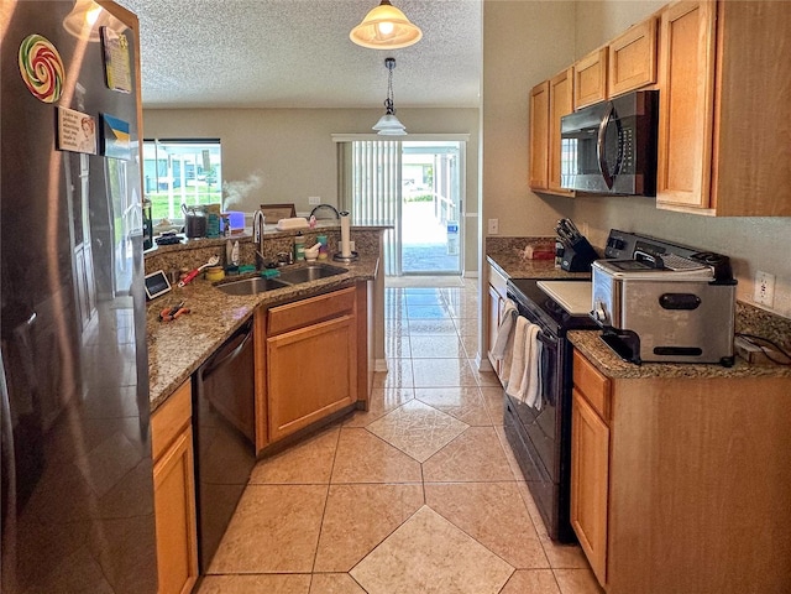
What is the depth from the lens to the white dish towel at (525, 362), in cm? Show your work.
Edges: (523, 316), (523, 403)
True span across the view: about 35.4 cm
Span in the image = 403 - 316 = 87 px
Focal length: about 590 px
Distance = focal length * true span / span in the image = 590 * 35.4 / 87 = 240.1 cm
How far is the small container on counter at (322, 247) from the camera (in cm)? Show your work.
Edges: (321, 235), (324, 259)
True span across the view: about 16.7 cm
Span in the image = sqrt((324 - 321)^2 + (259 - 235)^2) = 24 px
Distance = focal length * true span / span in the image = 590 * 16.7 / 24 = 410.5 cm
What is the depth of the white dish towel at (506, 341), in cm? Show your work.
Edges: (510, 299), (499, 379)
True span across the view: about 38.0 cm
Span in the image = sqrt((510 - 499)^2 + (379 - 299)^2) = 81 px
Distance = focal length * true span / span in the image = 590 * 38.0 / 81 = 276.8 cm
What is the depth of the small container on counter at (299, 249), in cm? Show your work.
Edges: (299, 233), (299, 261)
True span across the view: about 18.2 cm
Span in the image = 261 - 233 = 28 px
Distance = focal length * true span / span in the image = 590 * 18.2 / 28 = 383.5 cm
